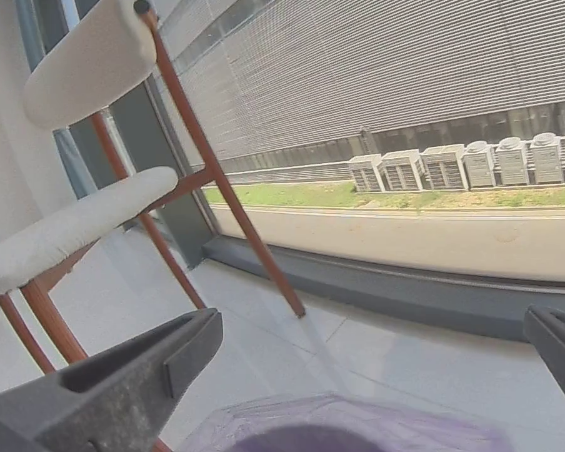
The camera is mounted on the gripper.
The camera sees the spot at (x=135, y=250) at a depth of 1.809 m.
The spot at (x=394, y=255) is farther from the camera than the spot at (x=416, y=172) by 0.151 m.
As the crow flies, the spot at (x=135, y=250) to the spot at (x=416, y=172) is 1.677 m.
The spot at (x=104, y=214) and the spot at (x=98, y=299) are 1.159 m apart.
